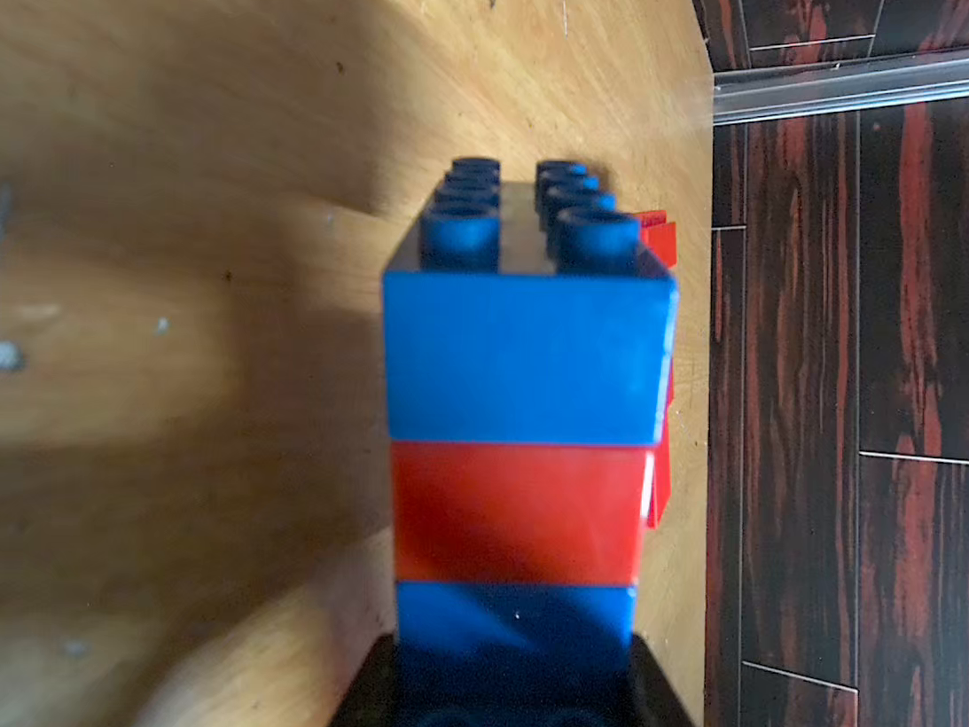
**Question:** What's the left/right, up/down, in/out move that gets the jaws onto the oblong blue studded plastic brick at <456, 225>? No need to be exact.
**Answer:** Left: 0 inches; up: 3 inches; forward: 0 inches

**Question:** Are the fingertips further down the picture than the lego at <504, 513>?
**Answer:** Yes

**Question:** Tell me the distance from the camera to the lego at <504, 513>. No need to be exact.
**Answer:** 3 inches

